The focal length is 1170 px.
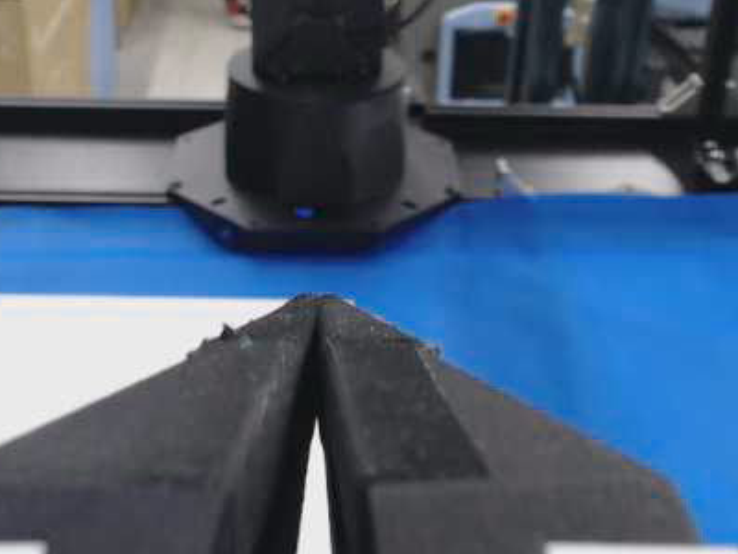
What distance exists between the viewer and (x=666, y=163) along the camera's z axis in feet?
2.90

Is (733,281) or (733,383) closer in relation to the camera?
(733,383)

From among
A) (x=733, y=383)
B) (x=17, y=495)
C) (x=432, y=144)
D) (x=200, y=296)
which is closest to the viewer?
(x=17, y=495)

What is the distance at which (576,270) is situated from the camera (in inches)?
28.87

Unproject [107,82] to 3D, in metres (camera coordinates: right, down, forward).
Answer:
(-0.713, -0.533, 3.187)

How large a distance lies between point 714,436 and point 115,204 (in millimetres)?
699

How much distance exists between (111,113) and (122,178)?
3.21 inches

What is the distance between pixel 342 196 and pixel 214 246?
8.6 cm

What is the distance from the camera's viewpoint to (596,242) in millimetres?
766

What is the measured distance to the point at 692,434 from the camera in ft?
0.38

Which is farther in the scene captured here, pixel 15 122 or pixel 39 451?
pixel 15 122

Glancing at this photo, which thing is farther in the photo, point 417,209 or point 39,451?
point 417,209

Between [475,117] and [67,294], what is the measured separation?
36.1 centimetres

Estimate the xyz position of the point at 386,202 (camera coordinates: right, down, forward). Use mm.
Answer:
(11, -48, 752)

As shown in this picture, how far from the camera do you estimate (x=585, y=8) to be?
1928mm

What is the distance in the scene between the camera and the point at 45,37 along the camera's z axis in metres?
2.34

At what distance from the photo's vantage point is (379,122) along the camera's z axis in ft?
2.38

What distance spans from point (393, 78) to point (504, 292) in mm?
147

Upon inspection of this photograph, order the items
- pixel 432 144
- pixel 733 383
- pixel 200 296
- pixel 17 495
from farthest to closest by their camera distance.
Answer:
1. pixel 432 144
2. pixel 200 296
3. pixel 733 383
4. pixel 17 495

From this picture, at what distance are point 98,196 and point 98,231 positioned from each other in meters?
0.04

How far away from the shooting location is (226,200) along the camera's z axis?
29.43 inches

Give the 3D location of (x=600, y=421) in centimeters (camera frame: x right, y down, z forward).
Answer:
(2.9, 1.8, 14.7)

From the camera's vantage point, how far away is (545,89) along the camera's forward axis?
1.95 m
